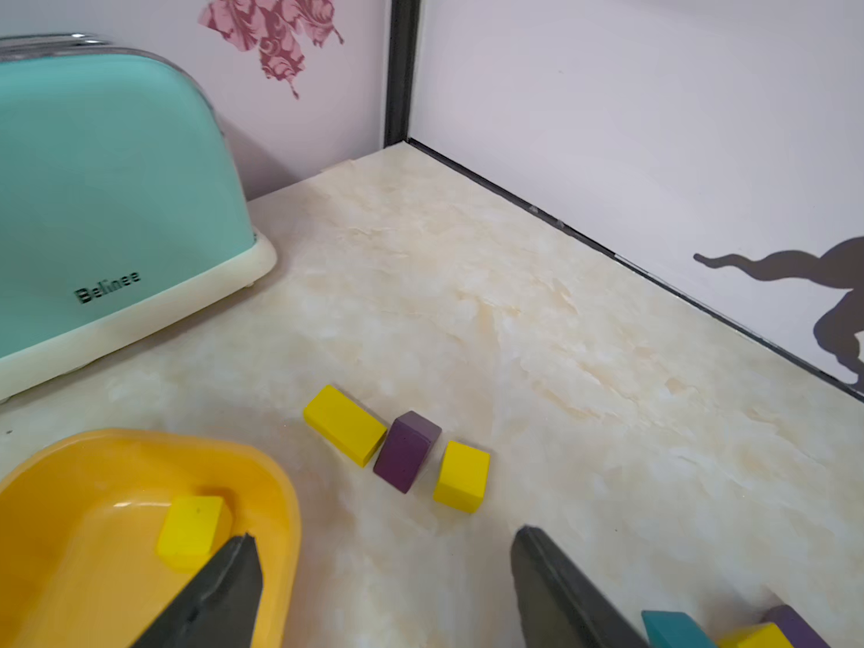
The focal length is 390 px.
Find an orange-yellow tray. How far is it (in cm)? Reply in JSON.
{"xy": [47, 586], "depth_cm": 22.3}
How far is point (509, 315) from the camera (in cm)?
39.1
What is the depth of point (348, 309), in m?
0.38
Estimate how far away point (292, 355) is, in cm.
34.3
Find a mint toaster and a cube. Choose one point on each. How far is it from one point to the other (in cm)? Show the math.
Mint toaster: pixel (47, 203), depth ~ 25.3 cm
Cube: pixel (459, 490), depth ~ 25.1 cm
Difference across the image ~ 31.9 cm
Depth difference = 25.3 - 25.1 = 0.2 cm
Straight-line distance = sqrt(difference across the image**2 + depth difference**2) = sqrt(31.9**2 + 0.2**2) = 31.9 cm
